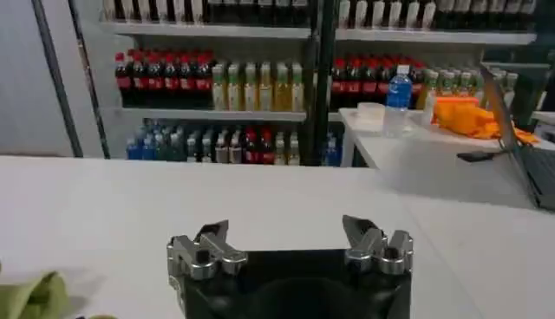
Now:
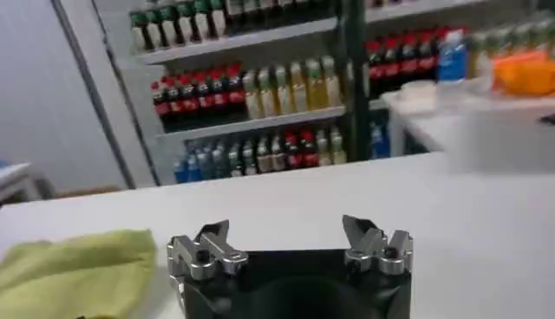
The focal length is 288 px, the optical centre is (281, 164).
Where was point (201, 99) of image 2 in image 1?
[167, 80]
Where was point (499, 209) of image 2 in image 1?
[404, 223]
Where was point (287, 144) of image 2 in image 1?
[246, 140]
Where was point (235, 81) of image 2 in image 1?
[204, 70]
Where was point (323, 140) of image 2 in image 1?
[281, 142]
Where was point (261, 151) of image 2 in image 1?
[220, 142]
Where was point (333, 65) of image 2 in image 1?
[301, 72]
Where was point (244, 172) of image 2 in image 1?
[200, 160]
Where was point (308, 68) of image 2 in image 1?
[277, 71]
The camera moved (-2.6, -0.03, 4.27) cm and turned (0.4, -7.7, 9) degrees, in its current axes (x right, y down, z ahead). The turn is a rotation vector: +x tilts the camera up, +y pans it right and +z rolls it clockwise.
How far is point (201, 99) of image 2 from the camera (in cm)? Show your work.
Same point in image 1: (167, 80)
Lens distortion: small
Without the rotation = (167, 80) rotated by (-0.4, 7.7, -9) degrees = (199, 101)
Disparity in x = 199 − 201 = -2 px, too small to triangulate
Depth by eye ≈ 128.7 cm
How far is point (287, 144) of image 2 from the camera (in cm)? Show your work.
Same point in image 1: (246, 140)
Lens distortion: small
Without the rotation = (246, 140) rotated by (-0.4, 7.7, -9) degrees = (282, 145)
Disparity in x = 282 − 287 = -5 px, too small to triangulate
Depth by eye ≈ 136.8 cm
